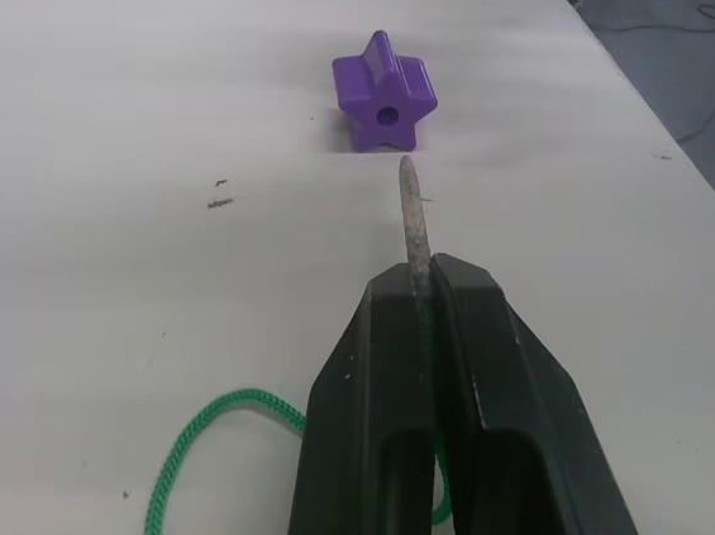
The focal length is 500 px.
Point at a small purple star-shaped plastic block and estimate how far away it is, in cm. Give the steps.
Position in the image: (384, 92)
Opposite edges: (342, 109), (428, 78)
Apparent span = √((428 − 342)² + (109 − 78)²) = 91 px
Real span ≈ 3.2 cm
Depth = focal length × real span / apparent span = 500 × 3.2 / 91 = 17.6 cm
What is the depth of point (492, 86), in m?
0.21
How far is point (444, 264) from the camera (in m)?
0.09
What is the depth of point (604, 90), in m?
0.22
